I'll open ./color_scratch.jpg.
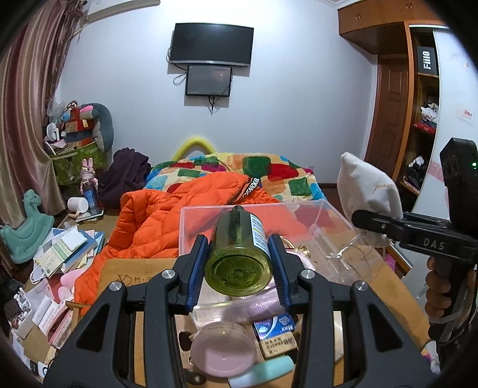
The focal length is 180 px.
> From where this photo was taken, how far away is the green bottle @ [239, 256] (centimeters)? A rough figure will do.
10
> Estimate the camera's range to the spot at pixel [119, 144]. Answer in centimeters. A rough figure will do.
149
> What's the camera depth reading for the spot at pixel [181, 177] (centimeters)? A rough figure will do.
80
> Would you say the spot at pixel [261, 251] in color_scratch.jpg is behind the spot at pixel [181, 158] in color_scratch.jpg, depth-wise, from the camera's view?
No.
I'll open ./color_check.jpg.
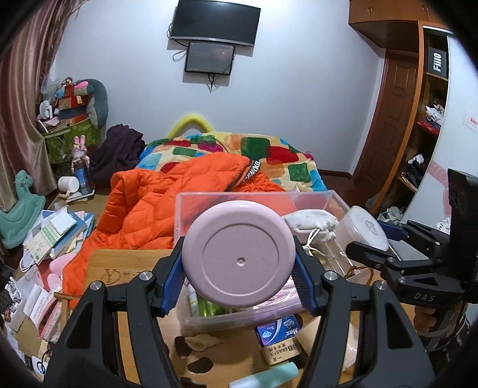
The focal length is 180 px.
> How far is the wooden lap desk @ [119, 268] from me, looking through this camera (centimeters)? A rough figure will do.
19
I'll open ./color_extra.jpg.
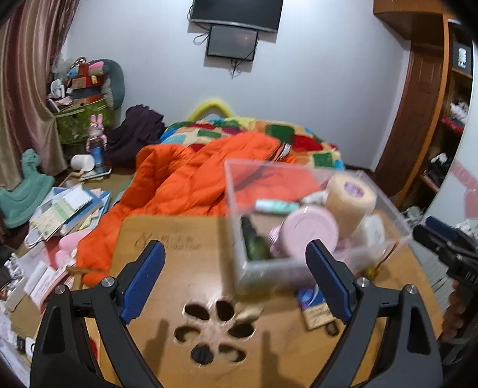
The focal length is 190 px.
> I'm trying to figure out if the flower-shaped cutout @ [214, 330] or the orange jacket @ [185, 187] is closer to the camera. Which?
flower-shaped cutout
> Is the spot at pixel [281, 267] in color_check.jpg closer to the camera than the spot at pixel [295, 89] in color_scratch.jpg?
Yes.
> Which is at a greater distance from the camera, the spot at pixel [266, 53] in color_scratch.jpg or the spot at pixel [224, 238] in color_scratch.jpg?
spot at pixel [266, 53] in color_scratch.jpg
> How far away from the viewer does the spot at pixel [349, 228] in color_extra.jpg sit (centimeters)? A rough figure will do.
21
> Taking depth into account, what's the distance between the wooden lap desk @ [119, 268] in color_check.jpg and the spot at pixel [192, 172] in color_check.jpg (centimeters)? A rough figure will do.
22
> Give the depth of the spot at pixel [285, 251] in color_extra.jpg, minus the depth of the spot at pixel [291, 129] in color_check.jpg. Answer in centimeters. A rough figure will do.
-166
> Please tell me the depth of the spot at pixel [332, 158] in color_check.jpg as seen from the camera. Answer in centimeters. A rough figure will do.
215
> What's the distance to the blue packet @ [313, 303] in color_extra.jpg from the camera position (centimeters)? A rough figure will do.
18
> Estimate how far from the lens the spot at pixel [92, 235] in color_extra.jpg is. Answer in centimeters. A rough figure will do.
35
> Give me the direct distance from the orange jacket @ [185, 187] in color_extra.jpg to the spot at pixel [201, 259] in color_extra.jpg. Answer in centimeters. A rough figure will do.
15
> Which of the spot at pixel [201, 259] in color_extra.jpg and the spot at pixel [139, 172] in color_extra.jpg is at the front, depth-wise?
spot at pixel [201, 259] in color_extra.jpg
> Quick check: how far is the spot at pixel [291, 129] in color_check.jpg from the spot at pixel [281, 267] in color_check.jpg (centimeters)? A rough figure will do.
196
